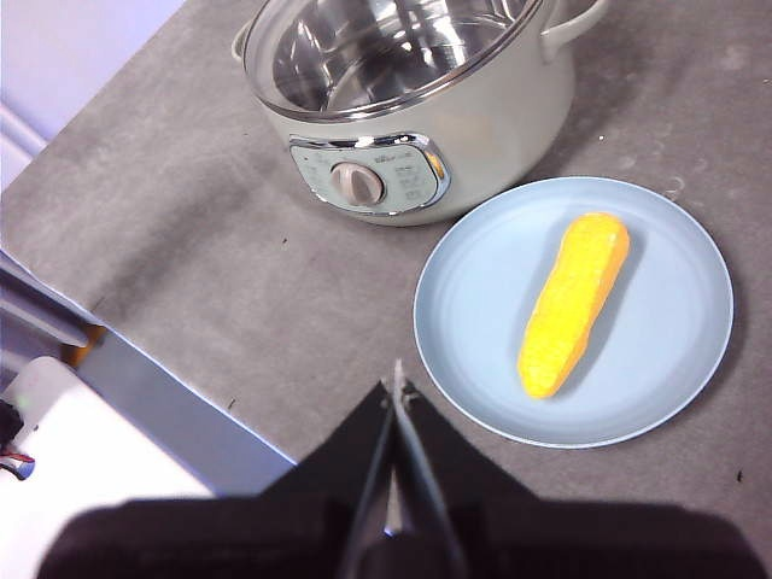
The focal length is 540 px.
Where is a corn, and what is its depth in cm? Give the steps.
Position in the image: (572, 302)
Edge pixels: (529, 395), (609, 214)
Apparent size = sqrt((609 - 529)**2 + (395 - 214)**2) = 198 px
Actual size ~ 13.1 cm
Depth = focal length * actual size / apparent size = 540 * 13.1 / 198 = 35.7 cm
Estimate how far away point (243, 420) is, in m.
0.42
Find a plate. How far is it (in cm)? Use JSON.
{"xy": [471, 302], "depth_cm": 40.4}
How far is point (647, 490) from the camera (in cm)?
31.0
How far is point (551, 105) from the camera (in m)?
0.40
